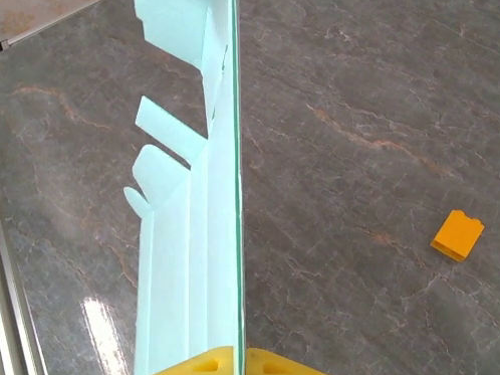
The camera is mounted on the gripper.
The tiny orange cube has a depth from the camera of 36.8 centimetres.
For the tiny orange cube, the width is 3.3 centimetres.
